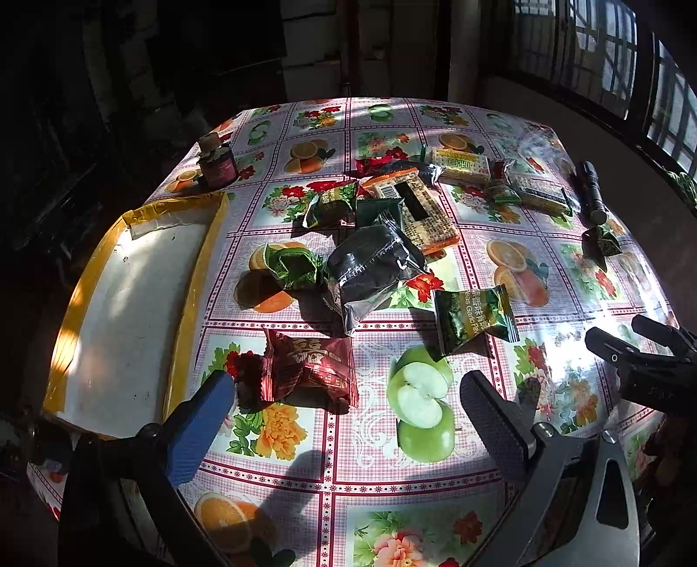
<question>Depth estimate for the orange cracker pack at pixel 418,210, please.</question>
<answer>Approximately 0.252 m.</answer>
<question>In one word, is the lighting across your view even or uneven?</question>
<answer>Uneven</answer>
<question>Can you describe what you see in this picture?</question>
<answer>Assorted wrapped snacks, a small dark bottle and a shallow yellow-edged tray sit on a table covered with a fruit-and-flower patterned tablecloth, with gripper jaws in the foreground.</answer>
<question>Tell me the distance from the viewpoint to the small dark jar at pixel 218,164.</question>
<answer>Approximately 0.343 m.</answer>
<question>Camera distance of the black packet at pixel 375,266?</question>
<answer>The depth is 0.202 m.</answer>
